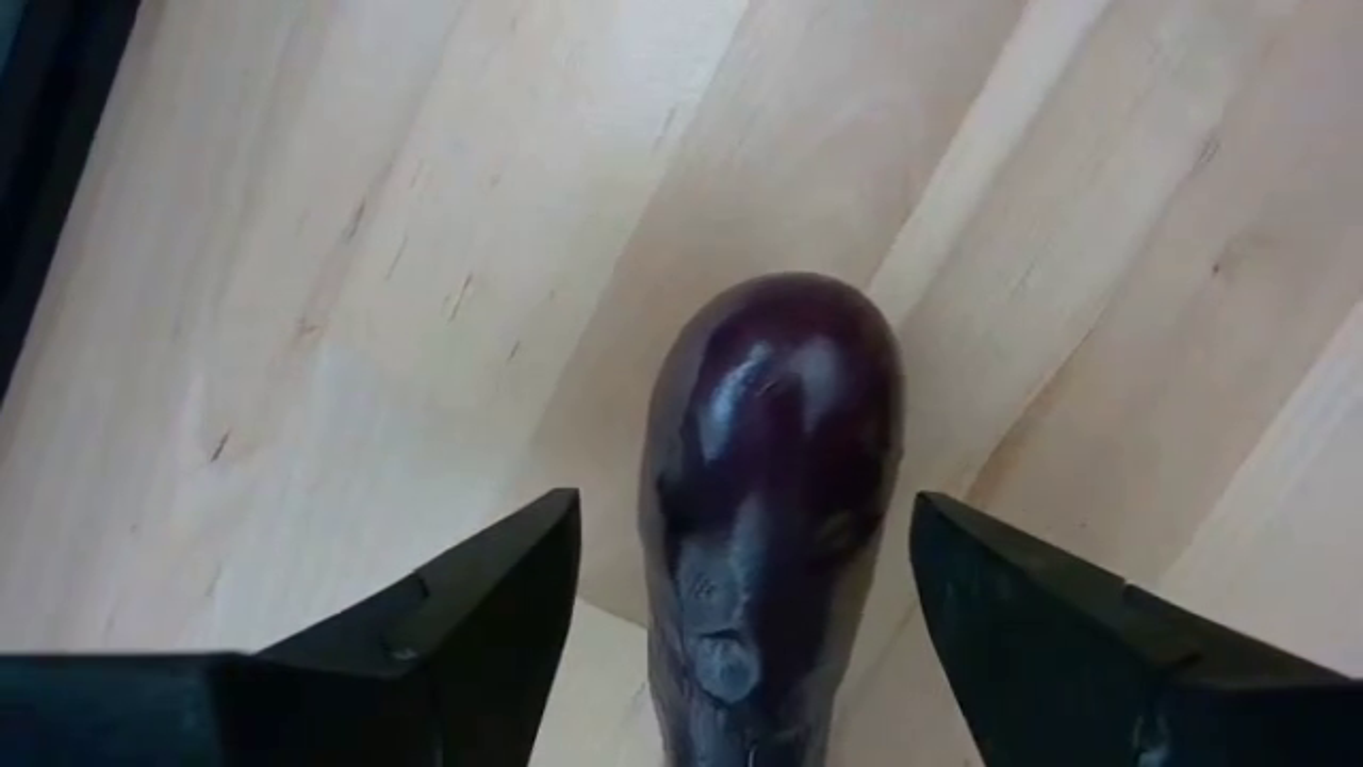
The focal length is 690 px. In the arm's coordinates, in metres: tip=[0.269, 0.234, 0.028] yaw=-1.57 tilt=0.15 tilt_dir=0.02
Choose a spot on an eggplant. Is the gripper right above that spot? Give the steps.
Eggplant: pixel (778, 390)
Going straight down, the gripper lands at: (751, 511)
Error right in the image ≈ 0.003 m
Error up in the image ≈ 0.021 m
Image right, in the arm's axes = (cos(yaw), sin(yaw)) = (cos(-1.57), sin(-1.57)) = (0.001, -1.000)
Image up, in the arm's axes = (-sin(yaw), cos(yaw)) = (1.000, 0.001)
Move = error right × image right + error up × image up = 0.003 × (0.001, -1.000) + 0.021 × (1.000, 0.001) = (0.021, -0.003) m
New position = tip + move = (0.269, 0.234) + (0.021, -0.003) = (0.290, 0.231) m
Length of the move = √(0.021² + (-0.003)²) = 0.021 m
Lined up (within 0.02 m)? 0.021 ≥ 0.02, so no
